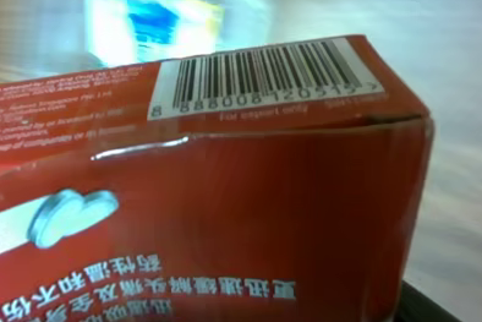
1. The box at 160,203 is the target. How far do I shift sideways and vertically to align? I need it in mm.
5 left, then 39 up
